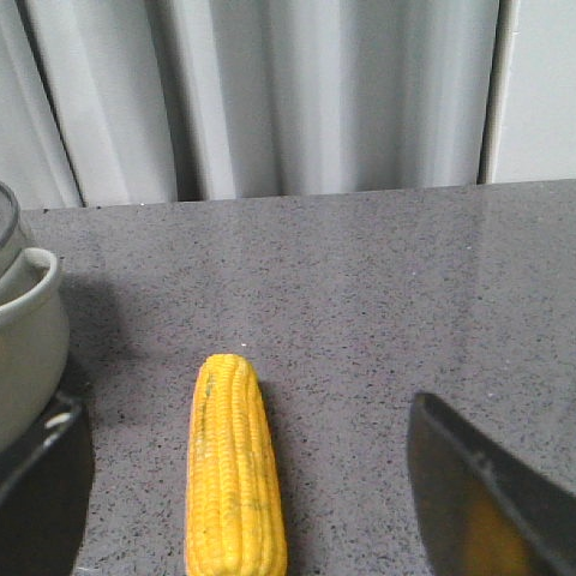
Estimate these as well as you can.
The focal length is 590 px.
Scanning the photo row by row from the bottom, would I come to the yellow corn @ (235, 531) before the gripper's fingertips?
Yes.
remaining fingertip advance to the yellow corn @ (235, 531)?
115 millimeters forward.
